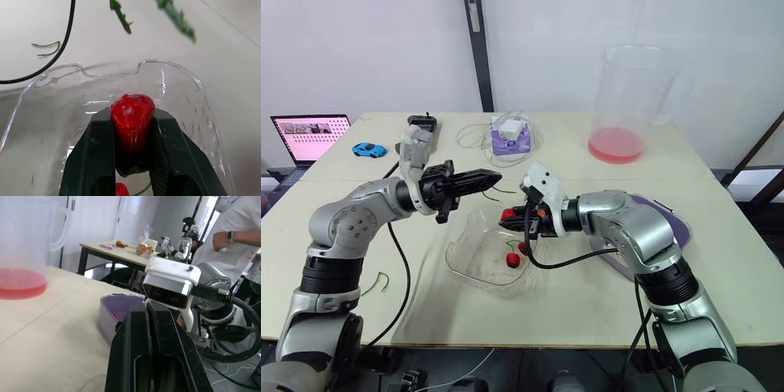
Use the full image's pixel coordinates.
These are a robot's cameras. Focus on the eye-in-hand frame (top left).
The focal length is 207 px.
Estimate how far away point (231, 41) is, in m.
0.291
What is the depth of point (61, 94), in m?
0.272
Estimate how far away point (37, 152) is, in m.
0.228
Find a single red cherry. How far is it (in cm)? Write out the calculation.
Location: (131, 118)
Opposite edges: (132, 94), (132, 173)
Apparent size = 173 - 94 = 79 px
True size ≈ 3.0 cm
Depth = focal length × true size / apparent size = 207 × 3.0 / 79 = 7.9 cm
